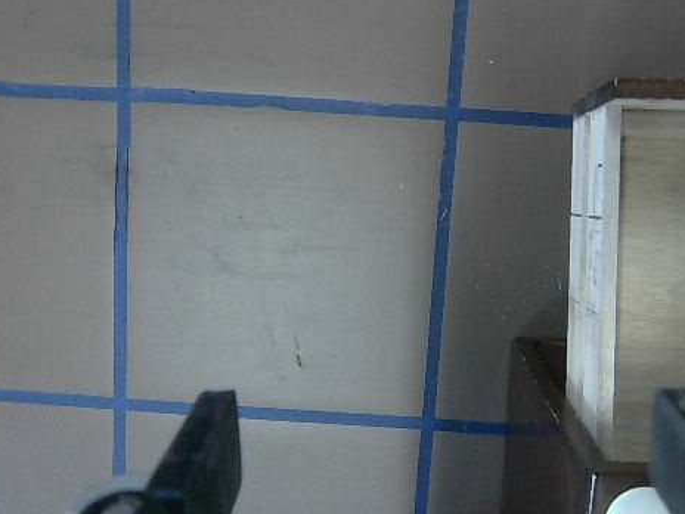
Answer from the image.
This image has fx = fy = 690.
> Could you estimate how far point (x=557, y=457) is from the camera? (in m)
0.367 m
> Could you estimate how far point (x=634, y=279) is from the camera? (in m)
0.382 m
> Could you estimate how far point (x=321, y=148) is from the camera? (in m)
0.505 m
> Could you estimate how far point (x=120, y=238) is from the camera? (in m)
0.530 m
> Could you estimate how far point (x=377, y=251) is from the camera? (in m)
0.515 m
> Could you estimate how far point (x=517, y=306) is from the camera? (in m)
0.513 m
